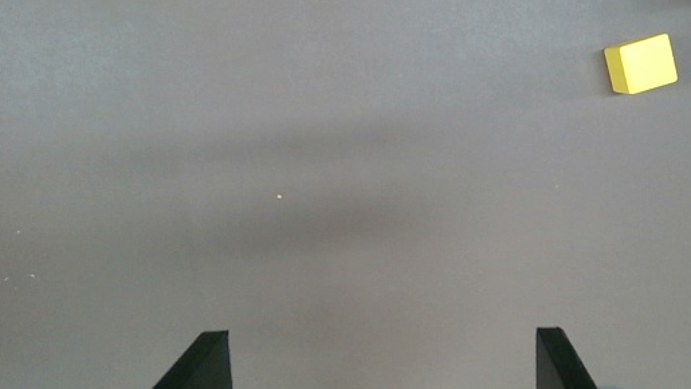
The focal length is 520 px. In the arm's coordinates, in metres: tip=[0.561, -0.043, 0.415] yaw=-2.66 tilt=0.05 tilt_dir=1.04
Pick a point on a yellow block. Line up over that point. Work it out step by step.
Yellow block: pixel (643, 66)
Going straight down, the gripper lands at: (420, 149)
Error right in the image ≈ 0.223 m
Error up in the image ≈ 0.089 m
Image right, in the arm's axes = (cos(yaw), sin(yaw)) = (cos(-2.66), sin(-2.66)) = (-0.886, -0.463)
Image up, in the arm's axes = (-sin(yaw), cos(yaw)) = (0.463, -0.886)
Move = error right · image right + error up · image up = 0.223 · (-0.886, -0.463) + 0.089 · (0.463, -0.886) = (-0.156, -0.182) m
Goal = tip + move = (0.561, -0.043) + (-0.156, -0.182) = (0.405, -0.225) m
Length of the move = √((-0.156)² + (-0.182)²) = 0.240 m
Lined up already (within 0.02 m)? 0.240 ≥ 0.02, so no
